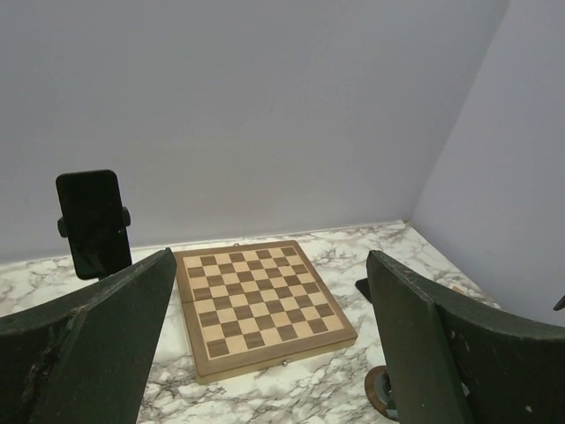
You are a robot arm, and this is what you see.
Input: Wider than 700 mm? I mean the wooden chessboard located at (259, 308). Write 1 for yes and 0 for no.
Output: 0
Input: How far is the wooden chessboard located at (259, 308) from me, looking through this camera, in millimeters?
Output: 635
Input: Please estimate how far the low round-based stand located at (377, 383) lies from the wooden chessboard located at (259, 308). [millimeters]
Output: 235
